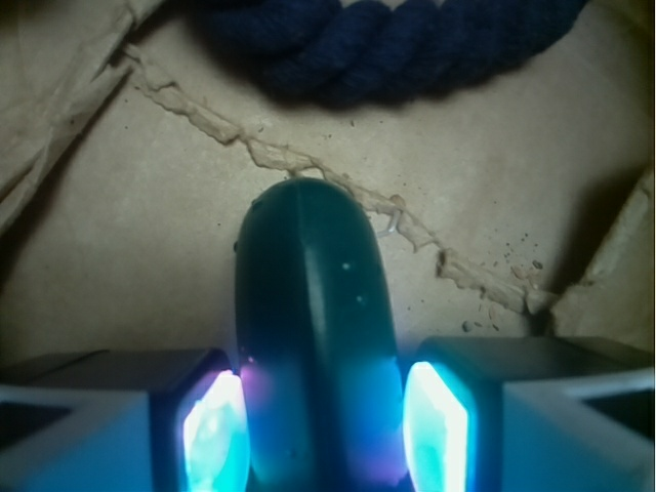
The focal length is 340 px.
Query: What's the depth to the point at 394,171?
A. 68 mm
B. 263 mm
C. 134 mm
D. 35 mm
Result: A
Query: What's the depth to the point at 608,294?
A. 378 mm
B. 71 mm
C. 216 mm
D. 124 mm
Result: B
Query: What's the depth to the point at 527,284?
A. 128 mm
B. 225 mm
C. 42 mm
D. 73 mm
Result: D
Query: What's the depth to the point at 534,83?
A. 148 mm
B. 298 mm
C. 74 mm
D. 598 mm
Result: C
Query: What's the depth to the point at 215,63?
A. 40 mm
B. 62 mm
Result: B
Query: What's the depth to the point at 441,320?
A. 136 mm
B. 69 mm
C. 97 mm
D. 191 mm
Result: B
